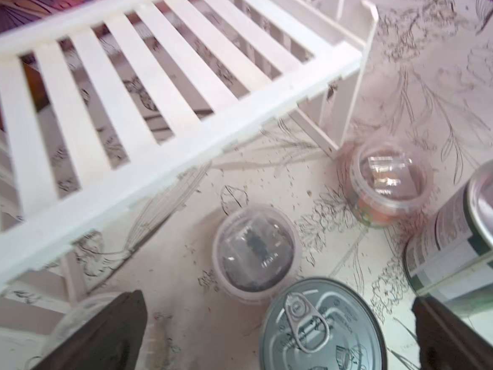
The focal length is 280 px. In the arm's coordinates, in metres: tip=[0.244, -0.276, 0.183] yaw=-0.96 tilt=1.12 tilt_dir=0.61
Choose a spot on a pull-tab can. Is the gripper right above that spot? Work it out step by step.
Pull-tab can: pixel (321, 344)
Where the gripper would land: (281, 340)
Gap right in the image ≈ 0.023 m
Gap up in the image ≈ -0.002 m
Image right, in the arm's axes = (cos(yaw), sin(yaw)) = (cos(-0.96), sin(-0.96)) = (0.574, -0.819)
Image up, in the arm's axes = (-sin(yaw), cos(yaw)) = (0.819, 0.574)
Move = gap right · image right + gap up · image up = 0.023 · (0.574, -0.819) + (-0.002) · (0.819, 0.574) = (0.012, -0.020) m
Goal = tip + move = (0.244, -0.276) + (0.012, -0.020) = (0.256, -0.296) m
Distance to move = √(0.012² + (-0.020)²) = 0.023 m
Lined up (within 0.02 m)? 0.023 ≥ 0.02, so no
